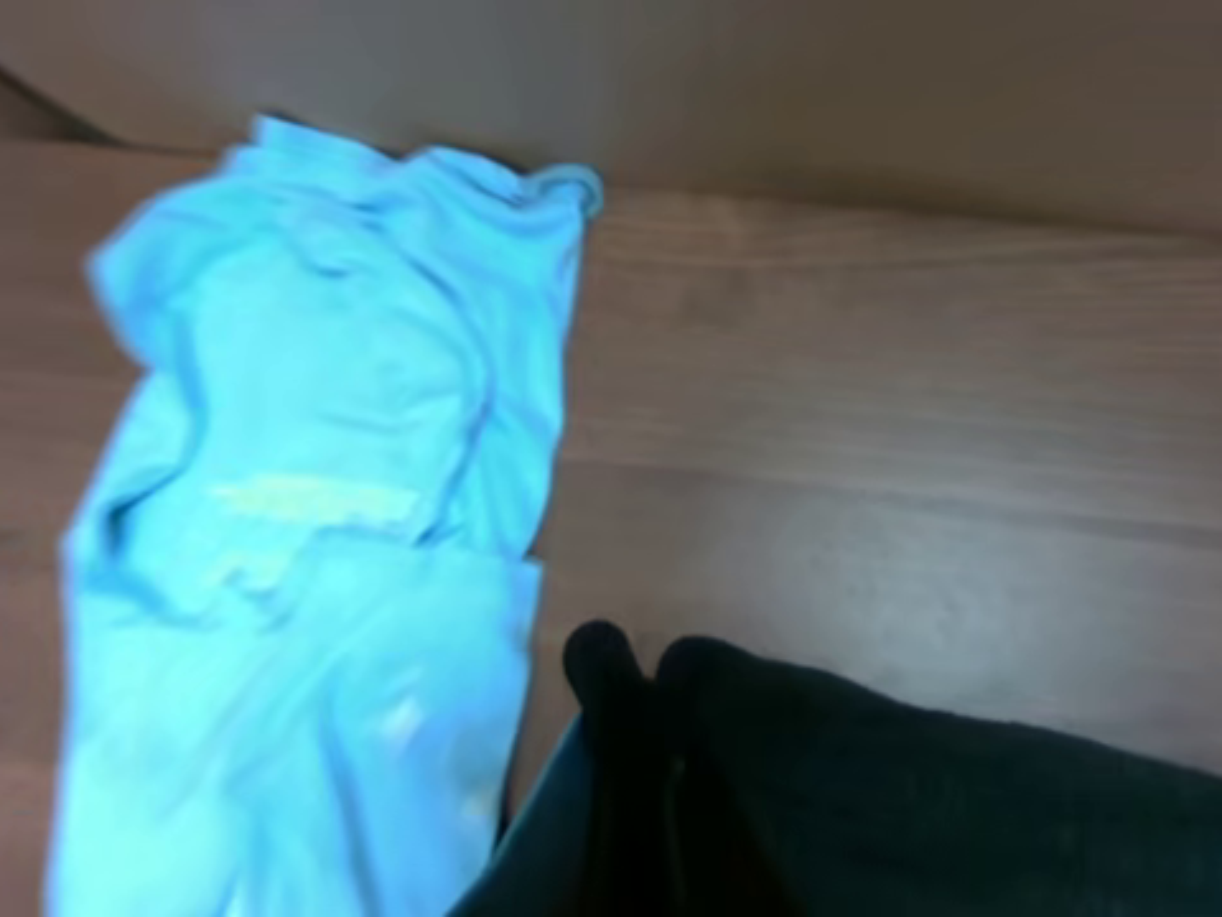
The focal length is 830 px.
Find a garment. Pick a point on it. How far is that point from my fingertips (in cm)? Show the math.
Where the fingertips would meet: at (639, 753), depth ≈ 9.5 cm
Garment: at (334, 289), depth ≈ 46.9 cm
Ahead = object depth − fingertip depth = 46.9 − 9.5 = 37.4 cm
Right of the fingertips ≈ -17.7 cm
Down from the fingertips ≈ -13.1 cm
Distance = √(ahead² + right² + down²) = √(37.4² + (-17.7)² + (-13.1)²) = 43.4 cm
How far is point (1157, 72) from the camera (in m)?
0.324
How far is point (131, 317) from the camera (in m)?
0.468
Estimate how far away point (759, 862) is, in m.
0.062
